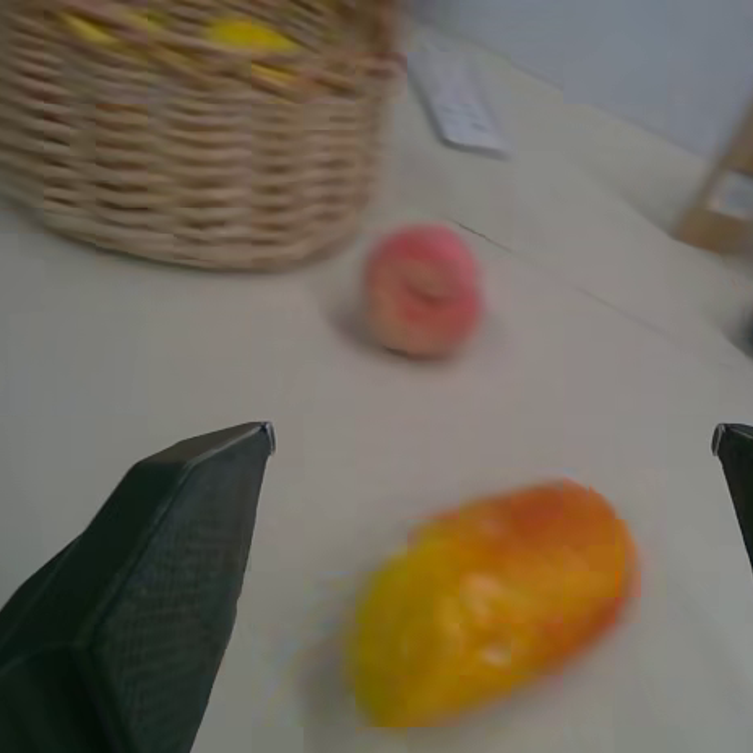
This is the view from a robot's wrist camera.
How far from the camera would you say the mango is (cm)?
17.9 cm
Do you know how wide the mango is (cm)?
5.5 cm
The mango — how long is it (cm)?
9.6 cm
